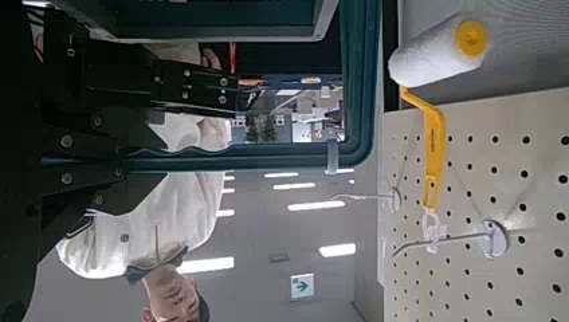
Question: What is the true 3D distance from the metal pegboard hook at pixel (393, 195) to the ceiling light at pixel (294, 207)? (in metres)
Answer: About 3.237 m.

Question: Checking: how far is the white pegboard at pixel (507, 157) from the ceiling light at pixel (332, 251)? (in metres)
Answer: About 3.209 m.

